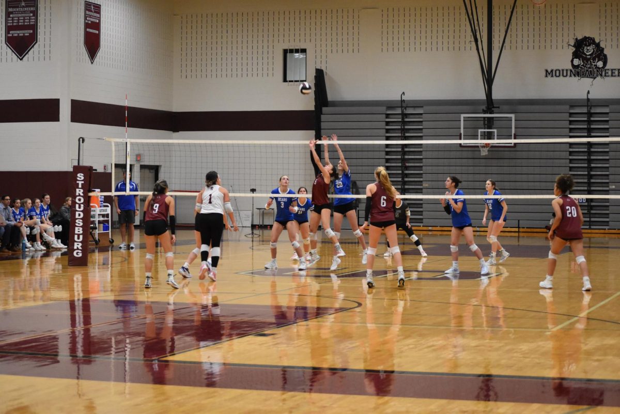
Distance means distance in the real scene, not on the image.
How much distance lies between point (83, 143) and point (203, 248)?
12.8m

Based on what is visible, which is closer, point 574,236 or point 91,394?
point 91,394

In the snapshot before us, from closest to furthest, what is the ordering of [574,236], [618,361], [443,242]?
[618,361] < [574,236] < [443,242]

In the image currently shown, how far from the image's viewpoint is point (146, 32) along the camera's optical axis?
26.7 metres

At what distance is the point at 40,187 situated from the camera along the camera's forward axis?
2262 centimetres

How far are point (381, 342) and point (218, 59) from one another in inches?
885

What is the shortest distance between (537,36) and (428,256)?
511 inches

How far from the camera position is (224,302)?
9734 mm

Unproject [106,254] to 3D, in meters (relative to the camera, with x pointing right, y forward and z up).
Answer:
(-4.68, 17.16, -1.09)

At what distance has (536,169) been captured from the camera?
82.3ft

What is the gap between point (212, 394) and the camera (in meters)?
5.24

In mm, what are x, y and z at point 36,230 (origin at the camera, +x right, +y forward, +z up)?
(-6541, 17859, -557)

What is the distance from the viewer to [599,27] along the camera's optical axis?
25.9m

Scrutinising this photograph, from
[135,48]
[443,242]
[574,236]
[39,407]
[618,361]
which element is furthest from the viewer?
[135,48]

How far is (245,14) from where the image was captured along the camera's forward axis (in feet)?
91.6

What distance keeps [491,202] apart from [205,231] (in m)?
6.43

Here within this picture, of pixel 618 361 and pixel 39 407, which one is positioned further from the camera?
pixel 618 361

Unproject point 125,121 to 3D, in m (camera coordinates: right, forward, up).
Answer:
(-6.32, 25.52, 2.92)

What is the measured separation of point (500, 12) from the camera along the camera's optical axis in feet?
86.3

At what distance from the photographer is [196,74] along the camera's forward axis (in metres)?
28.2

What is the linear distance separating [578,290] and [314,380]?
6.61 meters

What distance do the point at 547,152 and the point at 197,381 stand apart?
851 inches

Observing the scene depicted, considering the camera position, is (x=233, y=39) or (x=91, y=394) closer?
(x=91, y=394)
